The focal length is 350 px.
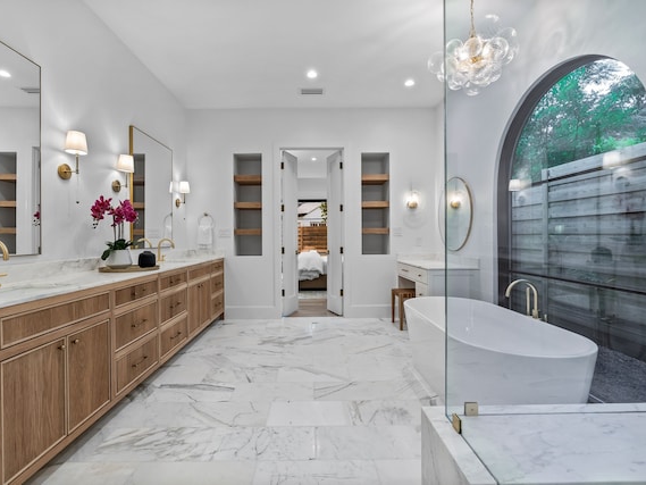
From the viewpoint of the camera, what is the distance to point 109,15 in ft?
9.13

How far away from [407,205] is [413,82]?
1588 millimetres

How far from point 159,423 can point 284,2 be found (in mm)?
3062

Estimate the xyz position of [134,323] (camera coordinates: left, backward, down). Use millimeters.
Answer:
(1286, -2342, 549)

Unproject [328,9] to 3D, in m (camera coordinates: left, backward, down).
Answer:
(-0.04, -2.77, -1.84)

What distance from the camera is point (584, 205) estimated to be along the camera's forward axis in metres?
1.11

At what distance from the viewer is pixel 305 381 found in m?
2.72

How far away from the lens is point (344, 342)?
3.77 meters

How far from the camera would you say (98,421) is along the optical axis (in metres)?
2.06

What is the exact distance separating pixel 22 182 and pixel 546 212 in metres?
2.69

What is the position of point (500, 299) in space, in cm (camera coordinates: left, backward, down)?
(-61, -123, 20)

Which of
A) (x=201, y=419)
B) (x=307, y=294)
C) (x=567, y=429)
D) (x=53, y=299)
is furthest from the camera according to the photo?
(x=307, y=294)

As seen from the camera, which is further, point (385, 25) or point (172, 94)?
point (172, 94)

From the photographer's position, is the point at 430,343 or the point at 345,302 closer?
the point at 430,343

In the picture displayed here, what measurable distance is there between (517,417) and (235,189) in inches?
180

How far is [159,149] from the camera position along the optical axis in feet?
12.9

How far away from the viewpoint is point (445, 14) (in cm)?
120

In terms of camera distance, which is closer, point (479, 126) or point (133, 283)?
point (479, 126)

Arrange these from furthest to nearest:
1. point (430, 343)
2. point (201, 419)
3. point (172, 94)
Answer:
1. point (172, 94)
2. point (430, 343)
3. point (201, 419)

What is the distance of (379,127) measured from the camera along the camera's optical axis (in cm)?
492

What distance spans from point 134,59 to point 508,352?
3.98 metres

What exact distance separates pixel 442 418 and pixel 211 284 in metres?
3.53

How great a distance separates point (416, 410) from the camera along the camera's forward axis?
2.24 m
